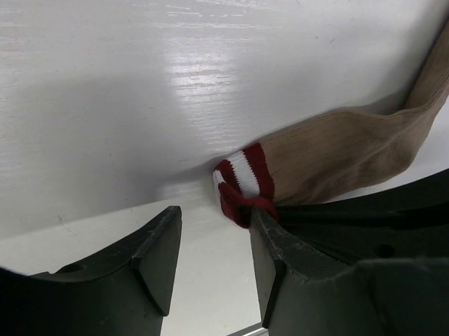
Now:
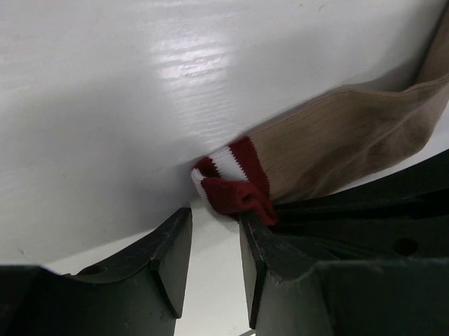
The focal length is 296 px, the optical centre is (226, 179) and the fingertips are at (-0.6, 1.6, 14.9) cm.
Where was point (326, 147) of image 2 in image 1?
[324, 159]
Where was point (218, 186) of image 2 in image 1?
[232, 186]
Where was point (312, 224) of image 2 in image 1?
[306, 224]
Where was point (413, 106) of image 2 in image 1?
[398, 128]
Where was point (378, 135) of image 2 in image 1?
[368, 152]
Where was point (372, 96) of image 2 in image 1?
[365, 117]
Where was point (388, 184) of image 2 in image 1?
[378, 199]
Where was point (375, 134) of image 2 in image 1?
[366, 151]
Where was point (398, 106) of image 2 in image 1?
[386, 127]
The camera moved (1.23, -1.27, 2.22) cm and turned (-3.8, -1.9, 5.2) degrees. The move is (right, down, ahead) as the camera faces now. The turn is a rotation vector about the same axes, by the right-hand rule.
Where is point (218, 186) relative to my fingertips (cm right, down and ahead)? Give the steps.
Same point in image 1: (232, 186)
Lens distortion: small
Corrected for the turn = (232, 186) rotated by (3.8, 1.9, -5.2) degrees = (242, 165)
Disparity in x = 242 − 218 = 24 px
Pixels from centre = 242 − 226 = 16 px
Depth = (focal length × move right − pixels from centre × move ahead) / disparity = (296 × 1.23 − 16 × 2.22) / 24 = (364.08 − 35.52) / 24 = 328.56 / 24 = 13.7 cm
Right of the camera = (x − centre x) × depth / focal length = (218 − 226) × 13.7 / 296 = -0.4 cm
Down from the camera = (y − centre y) × depth / focal length = (186 − 179) × 13.7 / 296 = 0.3 cm
From the fingertips = (right, down, depth) − fingertips = (-0.4, 0.3, 13.7) − (-0.6, 1.6, 14.9) = (0.2, -1.3, -1.2) cm
Is that point where the fingertips would close? maybe
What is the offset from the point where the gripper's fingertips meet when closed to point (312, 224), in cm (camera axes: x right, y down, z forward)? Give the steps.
Same point in image 1: (306, 224)
Lens distortion: small
Corrected for the turn = (306, 224) rotated by (3.8, 1.9, -5.2) degrees = (319, 197)
Disparity in y = 197 − 224 = -27 px
Pixels from centre = 197 − 179 = 18 px
Depth = (focal length × move down − pixels from centre × move ahead) / disparity = (296 × (-1.27) − 18 × 2.22) / (-27) = (-375.92 − 39.96) / (-27) = -415.88 / (-27) = 15.4 cm
Right of the camera = (x − centre x) × depth / focal length = (312 − 226) × 15.4 / 296 = 4.5 cm
Down from the camera = (y − centre y) × depth / focal length = (224 − 179) × 15.4 / 296 = 2.3 cm
From the fingertips = (right, down, depth) − fingertips = (4.5, 2.3, 15.4) − (-0.6, 1.6, 14.9) = (5.1, 0.7, 0.5) cm
Is that point where the fingertips would close? no
